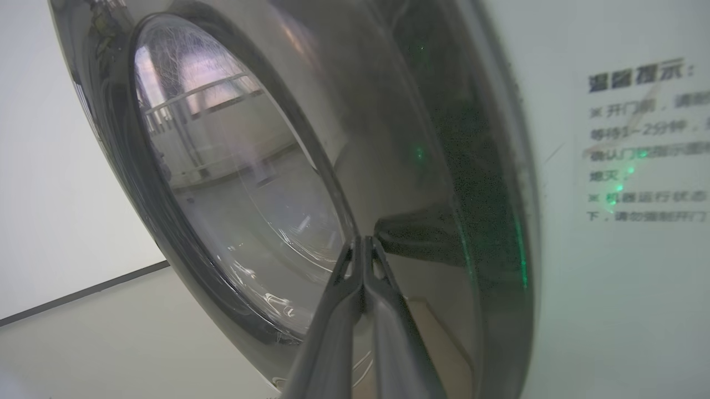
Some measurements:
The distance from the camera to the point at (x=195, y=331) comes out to 0.77 meters.
